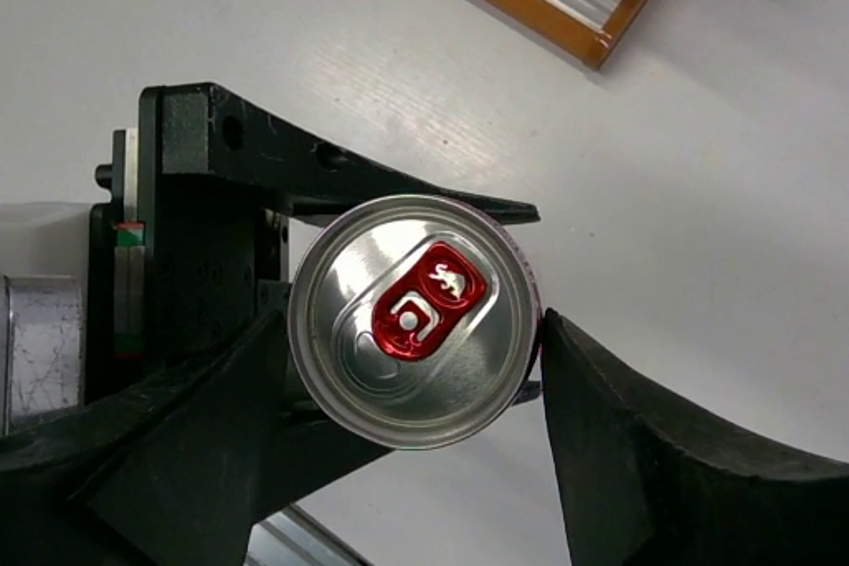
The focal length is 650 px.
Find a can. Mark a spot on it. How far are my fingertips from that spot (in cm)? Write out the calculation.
Where the fingertips would meet: pixel (408, 327), depth ~ 14.9 cm
Can: pixel (413, 307), depth ~ 13.7 cm
Forward = object depth - fingertip depth = 13.7 - 14.9 = -1.2 cm
Right of the fingertips ~ 0.1 cm
Down from the fingertips ~ -0.6 cm
Straight-line distance = sqrt(forward**2 + right**2 + down**2) = sqrt((-1.2)**2 + 0.1**2 + (-0.6)**2) = 1.3 cm
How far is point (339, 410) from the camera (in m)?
0.138
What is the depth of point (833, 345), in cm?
42.7
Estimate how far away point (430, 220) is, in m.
0.139
